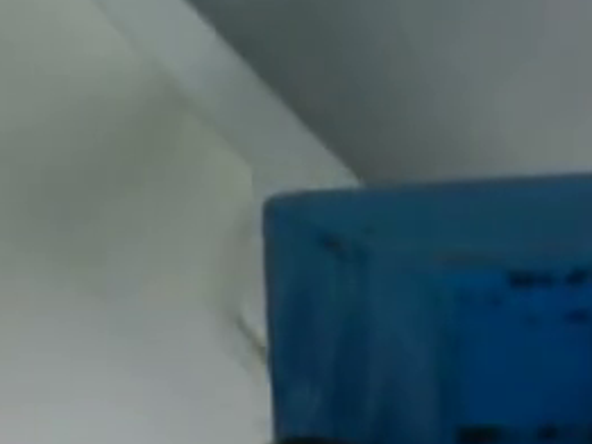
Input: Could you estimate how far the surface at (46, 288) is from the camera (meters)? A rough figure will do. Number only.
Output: 0.31
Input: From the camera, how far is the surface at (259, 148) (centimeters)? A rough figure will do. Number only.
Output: 32
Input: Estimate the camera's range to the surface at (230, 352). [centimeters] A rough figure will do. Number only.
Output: 31
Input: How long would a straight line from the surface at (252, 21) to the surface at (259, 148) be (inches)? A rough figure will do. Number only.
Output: 1
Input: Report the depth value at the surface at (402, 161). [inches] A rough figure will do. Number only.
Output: 13
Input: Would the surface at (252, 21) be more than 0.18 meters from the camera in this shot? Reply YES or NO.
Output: YES
